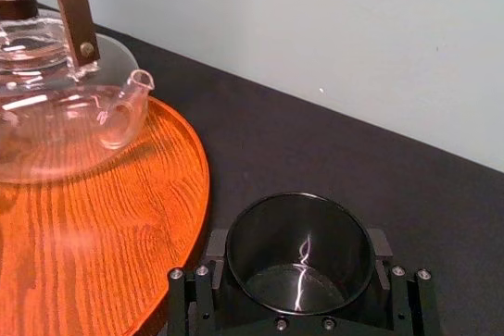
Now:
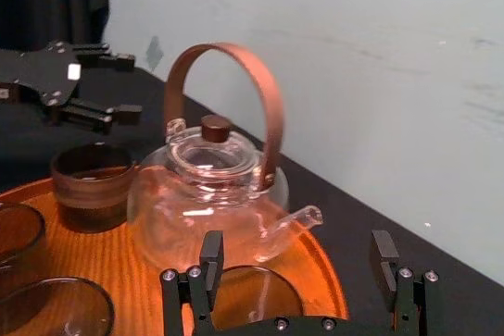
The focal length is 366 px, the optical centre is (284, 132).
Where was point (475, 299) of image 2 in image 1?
[364, 148]
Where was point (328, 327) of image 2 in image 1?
on the gripper
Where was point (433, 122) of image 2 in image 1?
out of view
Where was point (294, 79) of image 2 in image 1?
out of view
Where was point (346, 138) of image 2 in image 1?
[227, 15]
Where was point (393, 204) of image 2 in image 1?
[285, 76]
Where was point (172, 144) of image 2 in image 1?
out of view
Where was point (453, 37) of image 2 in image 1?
out of view
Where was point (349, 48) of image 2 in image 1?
out of view
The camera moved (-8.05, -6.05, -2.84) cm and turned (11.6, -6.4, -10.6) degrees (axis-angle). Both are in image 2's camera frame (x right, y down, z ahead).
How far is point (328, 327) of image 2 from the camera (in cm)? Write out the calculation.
In image 1: it moves with the camera, so can't triangulate
Depth by eye: about 12.3 cm
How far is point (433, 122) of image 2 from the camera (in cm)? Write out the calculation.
In image 1: out of view, so can't triangulate
Depth by eye: about 39.3 cm
